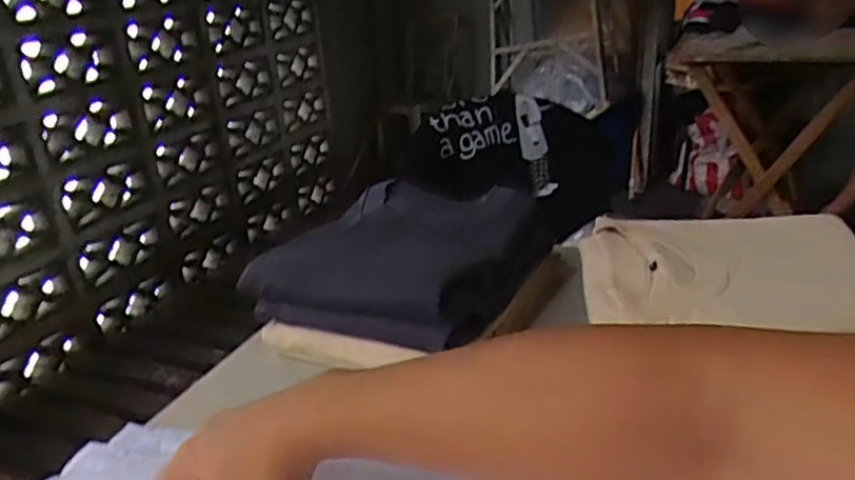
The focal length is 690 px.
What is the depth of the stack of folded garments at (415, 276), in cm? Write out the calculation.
Opposite edges: (256, 258), (531, 272)
Actual size ≈ 30.0 cm
Size in pixels = √((531 − 256)² + (272 − 258)²) = 275 px
Distance from the camera = focal length × actual size ÷ size in pixels = 690 × 30.0 ÷ 275 = 75.3 cm
